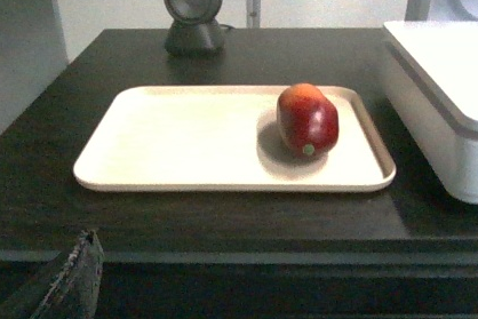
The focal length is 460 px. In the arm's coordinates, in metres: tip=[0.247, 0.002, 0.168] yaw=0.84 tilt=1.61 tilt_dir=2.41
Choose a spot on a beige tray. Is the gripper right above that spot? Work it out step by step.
Beige tray: at (162, 138)
Spot straight below the gripper: below the image
Offset right in the image ≈ -0.097 m
Offset up in the image ≈ 0.372 m
Image right, in the arm's axes = (cos(yaw), sin(yaw)) = (cos(0.84), sin(0.84)) = (0.667, 0.745)
Image up, in the arm's axes = (-sin(yaw), cos(yaw)) = (-0.745, 0.667)
Move = offset right × image right + offset up × image up = -0.097 × (0.667, 0.745) + 0.372 × (-0.745, 0.667) = (-0.342, 0.176) m
Goal = tip + move = (0.247, 0.002) + (-0.342, 0.176) = (-0.095, 0.178) m
Distance to move = √((-0.342)² + 0.176²) = 0.385 m
Lined up (within 0.02 m)? 0.385 ≥ 0.02, so no
